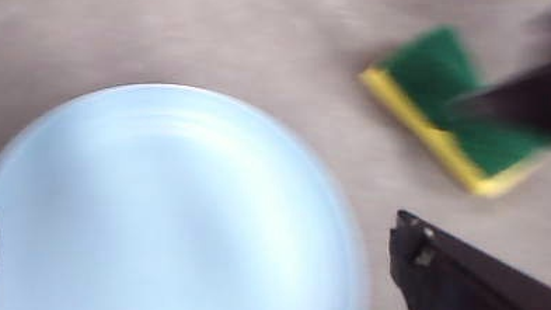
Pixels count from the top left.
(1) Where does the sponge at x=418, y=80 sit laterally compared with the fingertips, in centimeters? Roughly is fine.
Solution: 14 cm right
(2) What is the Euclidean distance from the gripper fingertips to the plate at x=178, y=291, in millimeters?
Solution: 219 mm
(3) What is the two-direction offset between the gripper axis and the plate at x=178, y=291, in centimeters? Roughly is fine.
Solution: 1 cm left, 14 cm down
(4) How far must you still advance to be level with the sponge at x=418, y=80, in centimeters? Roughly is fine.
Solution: 27 cm
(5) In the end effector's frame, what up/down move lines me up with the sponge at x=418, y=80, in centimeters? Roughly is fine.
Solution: 6 cm down
